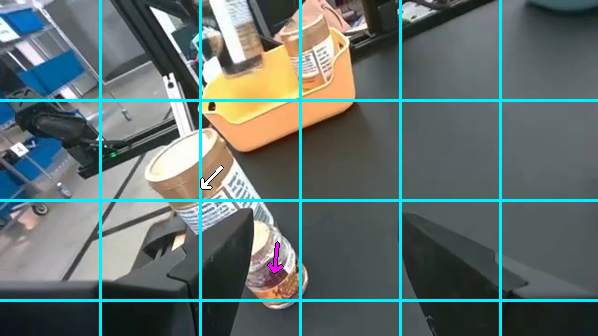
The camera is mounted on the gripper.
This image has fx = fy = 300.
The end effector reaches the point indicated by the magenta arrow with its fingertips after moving three centimetres to the left, eight centimetres down and seven centimetres forward.
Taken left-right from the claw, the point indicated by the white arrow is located eight centimetres to the left.
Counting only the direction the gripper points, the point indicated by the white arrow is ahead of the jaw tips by nine centimetres.
